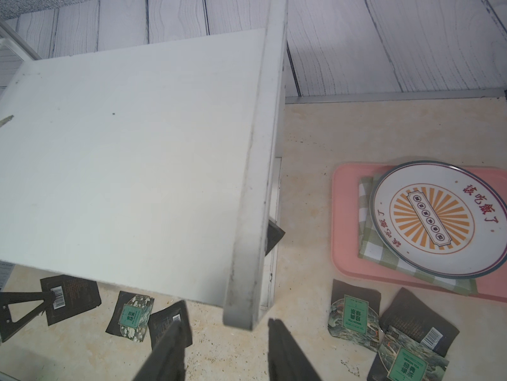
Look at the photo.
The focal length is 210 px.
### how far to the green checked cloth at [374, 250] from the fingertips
approx. 382 mm

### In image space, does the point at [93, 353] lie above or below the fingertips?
below

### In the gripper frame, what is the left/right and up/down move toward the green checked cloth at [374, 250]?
right 256 mm, down 150 mm

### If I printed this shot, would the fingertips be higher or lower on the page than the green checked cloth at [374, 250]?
lower

